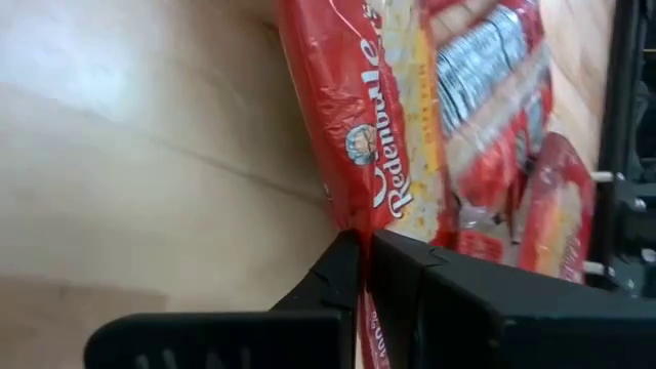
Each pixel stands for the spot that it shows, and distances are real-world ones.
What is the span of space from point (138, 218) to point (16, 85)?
44 millimetres

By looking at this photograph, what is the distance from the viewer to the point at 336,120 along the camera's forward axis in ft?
0.314

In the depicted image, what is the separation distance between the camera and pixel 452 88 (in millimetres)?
173

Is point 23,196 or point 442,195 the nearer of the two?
point 23,196

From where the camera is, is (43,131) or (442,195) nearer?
(43,131)

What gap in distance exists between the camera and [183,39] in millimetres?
108

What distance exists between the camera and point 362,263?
9.1 centimetres

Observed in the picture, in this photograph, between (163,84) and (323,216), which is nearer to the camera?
(163,84)

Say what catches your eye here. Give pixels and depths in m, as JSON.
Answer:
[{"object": "flat red popcorn packet", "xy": [379, 154], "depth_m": 0.106}]

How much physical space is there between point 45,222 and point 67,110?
1.20 inches

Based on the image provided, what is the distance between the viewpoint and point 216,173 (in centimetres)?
11.8

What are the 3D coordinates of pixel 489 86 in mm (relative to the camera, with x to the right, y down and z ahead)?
(94, -60, 195)

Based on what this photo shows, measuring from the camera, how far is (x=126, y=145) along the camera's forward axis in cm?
9.8

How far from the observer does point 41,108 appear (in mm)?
85

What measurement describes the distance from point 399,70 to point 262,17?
5.6 cm

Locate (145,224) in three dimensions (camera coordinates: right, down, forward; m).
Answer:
(-0.058, 0.012, 0.103)

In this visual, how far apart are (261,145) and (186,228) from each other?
4.2 centimetres

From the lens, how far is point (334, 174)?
100mm
